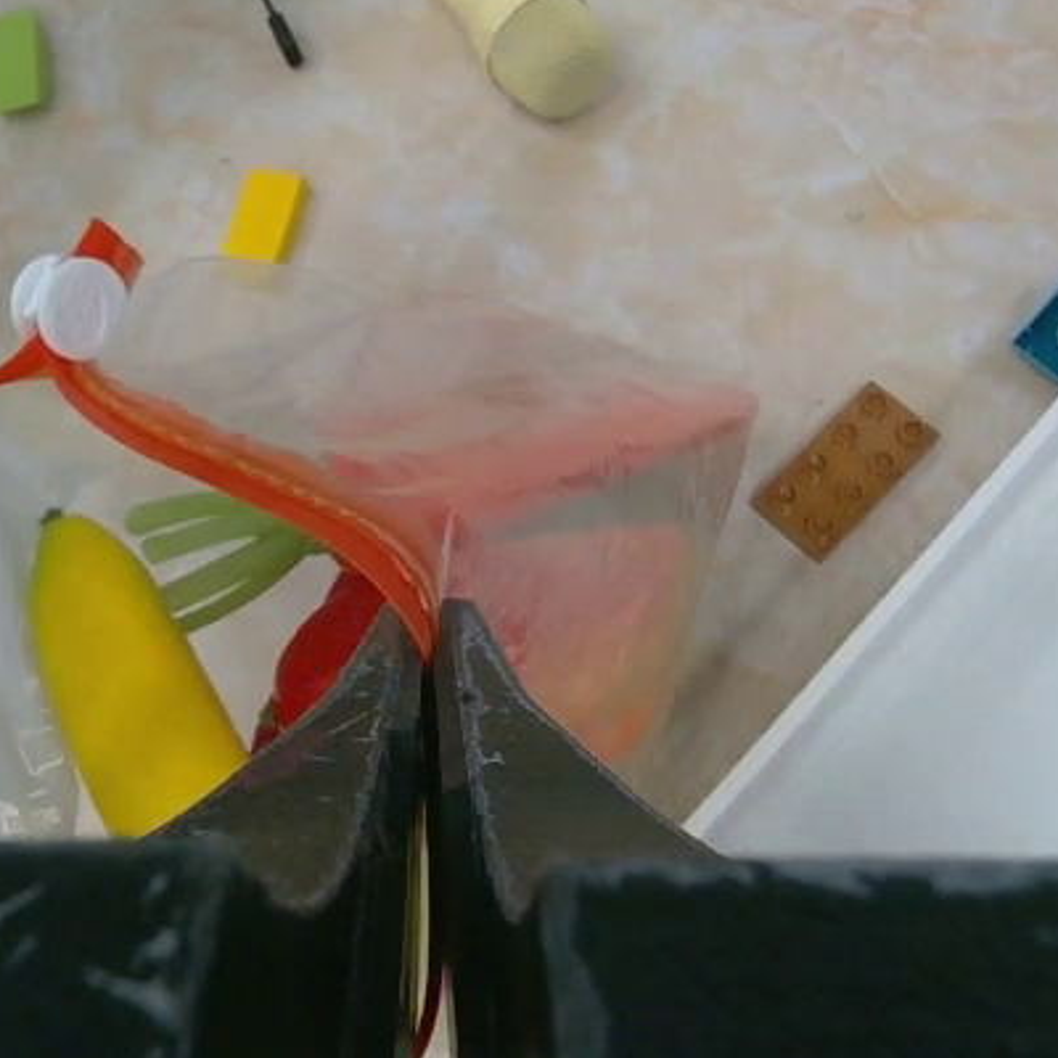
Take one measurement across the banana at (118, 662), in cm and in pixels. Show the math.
Actual span ≈ 3.3 cm
Endpoints: (48, 700), (178, 630)
Span in pixels = √((178 - 48)² + (700 - 630)²) = 148 px
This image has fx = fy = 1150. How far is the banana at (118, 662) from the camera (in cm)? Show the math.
Depth = focal length × actual span / span in pixels = 1150 × 3.3 / 148 = 25.6 cm
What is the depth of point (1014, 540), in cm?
39.6
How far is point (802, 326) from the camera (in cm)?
43.6
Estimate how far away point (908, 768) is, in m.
0.376
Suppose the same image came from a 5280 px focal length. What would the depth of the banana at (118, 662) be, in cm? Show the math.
Depth = focal length × actual span / span in pixels = 5280 × 3.3 / 148 = 117.7 cm
